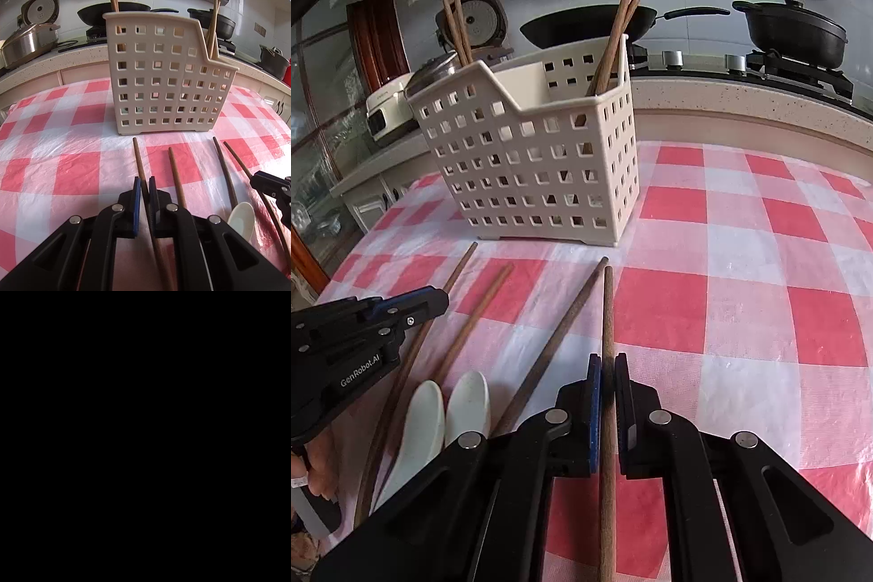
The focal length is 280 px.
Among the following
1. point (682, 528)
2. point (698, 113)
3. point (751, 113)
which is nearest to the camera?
point (682, 528)

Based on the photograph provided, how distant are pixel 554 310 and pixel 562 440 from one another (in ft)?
0.339

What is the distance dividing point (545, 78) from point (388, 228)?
0.339m

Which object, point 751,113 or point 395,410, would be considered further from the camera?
point 751,113

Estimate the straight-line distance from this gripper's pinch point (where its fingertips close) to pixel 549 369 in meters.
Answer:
0.035

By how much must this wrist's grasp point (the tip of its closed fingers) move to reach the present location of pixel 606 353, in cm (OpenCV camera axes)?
(-0.1, -0.9, 0.4)

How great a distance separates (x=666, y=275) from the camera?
172 mm

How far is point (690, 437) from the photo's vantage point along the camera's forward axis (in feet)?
0.214

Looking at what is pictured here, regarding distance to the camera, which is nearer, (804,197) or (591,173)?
(591,173)

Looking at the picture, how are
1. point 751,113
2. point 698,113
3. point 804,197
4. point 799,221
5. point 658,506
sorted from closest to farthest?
point 658,506
point 799,221
point 804,197
point 751,113
point 698,113

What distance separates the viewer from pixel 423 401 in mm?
124

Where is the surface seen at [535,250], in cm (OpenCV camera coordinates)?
(-3.7, -3.2, 21.6)

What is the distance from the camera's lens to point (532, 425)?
7.6 cm

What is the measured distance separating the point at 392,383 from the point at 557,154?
19.4 cm

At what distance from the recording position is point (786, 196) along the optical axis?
0.209 meters

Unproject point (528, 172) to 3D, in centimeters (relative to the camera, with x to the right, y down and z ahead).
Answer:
(-3.6, -7.8, 17.0)

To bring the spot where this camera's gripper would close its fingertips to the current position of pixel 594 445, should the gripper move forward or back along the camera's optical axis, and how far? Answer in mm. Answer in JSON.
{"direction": "back", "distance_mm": 55}

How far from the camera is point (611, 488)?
97 millimetres

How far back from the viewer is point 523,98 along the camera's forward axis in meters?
0.162

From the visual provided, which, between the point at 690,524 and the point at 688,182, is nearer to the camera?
the point at 690,524

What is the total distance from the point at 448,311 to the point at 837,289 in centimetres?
28.6

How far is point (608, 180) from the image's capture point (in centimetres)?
15.6

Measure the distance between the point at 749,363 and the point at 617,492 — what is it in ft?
0.299

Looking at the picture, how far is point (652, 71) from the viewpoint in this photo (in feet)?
1.038

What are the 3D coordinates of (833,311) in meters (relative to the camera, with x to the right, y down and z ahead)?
(0.161, 0.013, 0.122)

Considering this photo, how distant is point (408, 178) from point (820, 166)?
2.650ft

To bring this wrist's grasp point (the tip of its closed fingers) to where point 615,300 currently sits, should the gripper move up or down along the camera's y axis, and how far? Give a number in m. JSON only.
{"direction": "up", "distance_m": 0.033}
